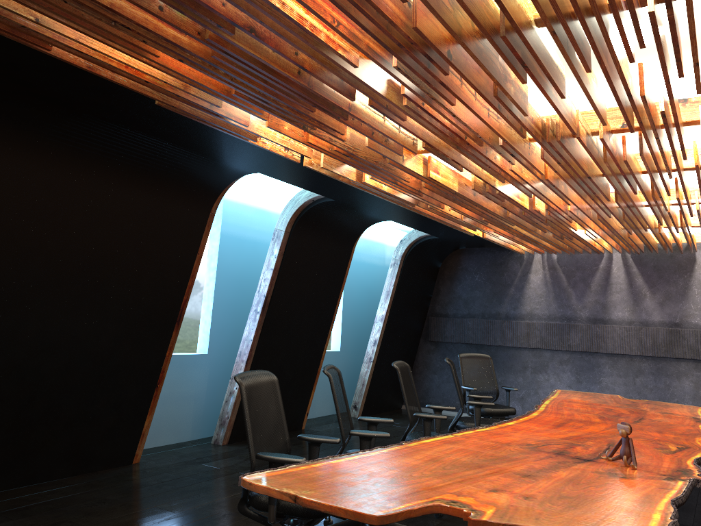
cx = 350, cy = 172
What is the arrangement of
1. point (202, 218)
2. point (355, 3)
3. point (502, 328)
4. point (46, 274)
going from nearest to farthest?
point (355, 3) → point (46, 274) → point (202, 218) → point (502, 328)

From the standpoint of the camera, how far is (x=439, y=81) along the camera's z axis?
133 inches

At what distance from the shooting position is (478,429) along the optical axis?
4.63 m

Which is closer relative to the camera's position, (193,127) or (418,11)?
(418,11)

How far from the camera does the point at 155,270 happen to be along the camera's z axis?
6.07 meters

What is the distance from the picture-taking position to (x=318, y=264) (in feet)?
27.5

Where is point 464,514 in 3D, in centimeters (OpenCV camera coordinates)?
(48, 145, 255)

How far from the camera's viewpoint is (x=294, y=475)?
298cm

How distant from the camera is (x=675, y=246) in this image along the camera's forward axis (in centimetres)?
974

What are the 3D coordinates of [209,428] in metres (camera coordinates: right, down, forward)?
(-1.86, 3.36, 7.89)

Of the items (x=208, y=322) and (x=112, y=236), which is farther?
(x=208, y=322)

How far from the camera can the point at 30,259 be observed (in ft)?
16.4

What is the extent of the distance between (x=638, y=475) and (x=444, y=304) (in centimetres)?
818

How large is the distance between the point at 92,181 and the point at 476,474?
3.95 m

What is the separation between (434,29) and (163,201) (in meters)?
3.91

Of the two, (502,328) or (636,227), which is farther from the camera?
(502,328)

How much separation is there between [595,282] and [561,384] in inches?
71.5

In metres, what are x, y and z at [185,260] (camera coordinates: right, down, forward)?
(-1.75, 0.93, 6.37)

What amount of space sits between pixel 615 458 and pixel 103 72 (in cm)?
393

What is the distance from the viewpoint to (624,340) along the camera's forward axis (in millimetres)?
9783

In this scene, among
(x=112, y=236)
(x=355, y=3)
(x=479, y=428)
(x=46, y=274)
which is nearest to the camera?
(x=355, y=3)

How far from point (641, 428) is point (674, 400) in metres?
4.97

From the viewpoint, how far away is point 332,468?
3.16 meters
